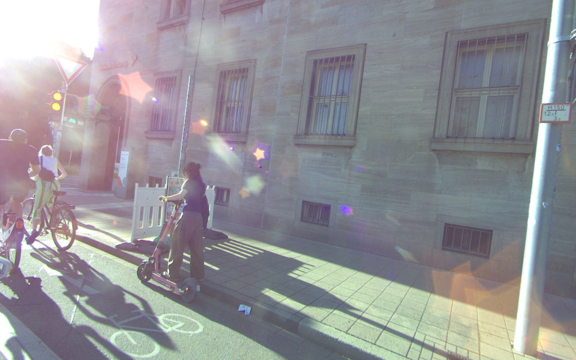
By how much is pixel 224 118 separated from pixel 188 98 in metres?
3.96

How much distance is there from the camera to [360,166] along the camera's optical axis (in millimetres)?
7027

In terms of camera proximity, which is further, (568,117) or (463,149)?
(463,149)

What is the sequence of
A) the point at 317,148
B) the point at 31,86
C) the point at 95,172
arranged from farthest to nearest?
the point at 31,86 → the point at 95,172 → the point at 317,148

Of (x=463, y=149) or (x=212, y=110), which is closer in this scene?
(x=463, y=149)

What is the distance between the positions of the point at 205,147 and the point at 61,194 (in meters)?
5.07

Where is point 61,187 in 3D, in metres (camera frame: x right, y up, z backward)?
(-4.02, 0.02, -5.21)

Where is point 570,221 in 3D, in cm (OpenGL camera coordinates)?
(477, -55, -501)

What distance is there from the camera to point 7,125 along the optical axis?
1300 inches

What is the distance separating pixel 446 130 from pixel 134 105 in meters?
11.4

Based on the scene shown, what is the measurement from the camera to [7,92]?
103 ft

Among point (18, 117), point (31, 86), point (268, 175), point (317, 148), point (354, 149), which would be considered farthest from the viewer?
point (18, 117)

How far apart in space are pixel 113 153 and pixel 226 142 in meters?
8.59

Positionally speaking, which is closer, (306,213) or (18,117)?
(306,213)

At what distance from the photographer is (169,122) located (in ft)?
35.0

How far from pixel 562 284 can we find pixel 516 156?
221cm

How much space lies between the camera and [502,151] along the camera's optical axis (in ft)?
18.2

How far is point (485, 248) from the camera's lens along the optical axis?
5794mm

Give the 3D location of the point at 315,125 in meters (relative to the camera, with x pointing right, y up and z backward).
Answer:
(0.72, 1.64, -8.08)

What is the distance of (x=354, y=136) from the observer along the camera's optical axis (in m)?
7.11

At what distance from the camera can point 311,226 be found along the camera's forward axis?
7558mm

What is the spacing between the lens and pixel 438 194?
6.14m

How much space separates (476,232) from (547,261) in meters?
3.03
